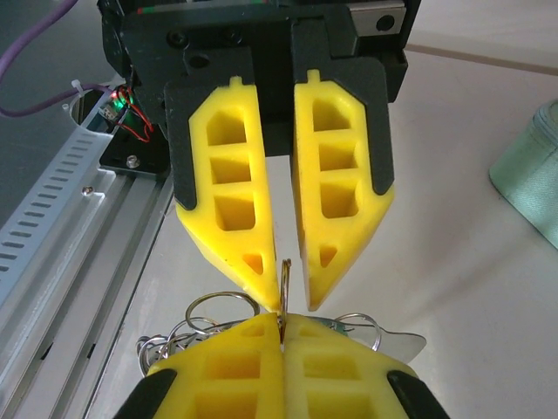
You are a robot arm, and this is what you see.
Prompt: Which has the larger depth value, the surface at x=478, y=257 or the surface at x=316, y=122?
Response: surface at x=478, y=257

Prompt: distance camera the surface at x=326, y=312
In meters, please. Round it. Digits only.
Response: 0.28

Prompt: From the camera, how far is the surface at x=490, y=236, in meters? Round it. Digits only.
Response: 0.35

